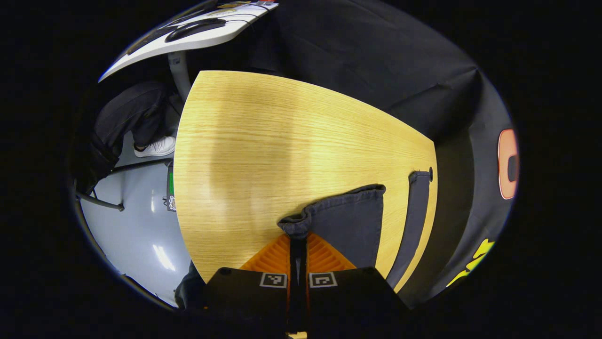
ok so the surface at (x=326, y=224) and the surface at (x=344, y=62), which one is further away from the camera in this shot surface at (x=344, y=62)
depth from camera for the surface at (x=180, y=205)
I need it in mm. 101
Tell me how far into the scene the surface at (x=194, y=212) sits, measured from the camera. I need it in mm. 107
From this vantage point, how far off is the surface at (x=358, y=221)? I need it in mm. 189
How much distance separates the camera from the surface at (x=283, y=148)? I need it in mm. 151
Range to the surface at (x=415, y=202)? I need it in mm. 302
